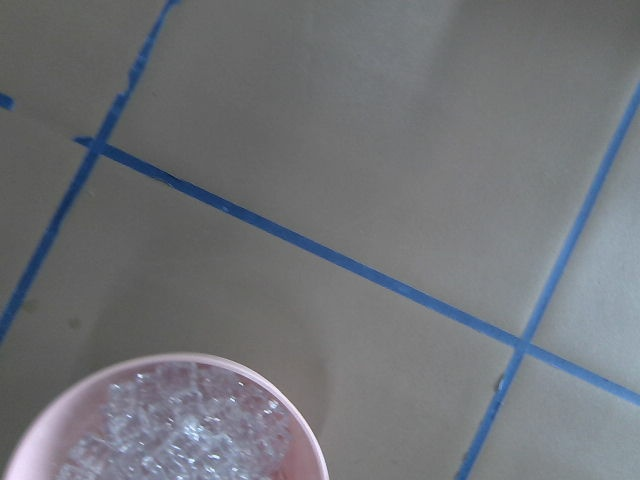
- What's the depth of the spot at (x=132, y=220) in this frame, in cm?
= 37.5
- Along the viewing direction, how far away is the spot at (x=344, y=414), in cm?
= 39.5
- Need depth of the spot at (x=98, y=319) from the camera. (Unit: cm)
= 37.2
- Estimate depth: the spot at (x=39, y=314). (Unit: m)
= 0.367
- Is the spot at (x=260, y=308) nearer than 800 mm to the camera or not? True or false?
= true
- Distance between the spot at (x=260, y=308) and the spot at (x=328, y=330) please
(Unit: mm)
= 61
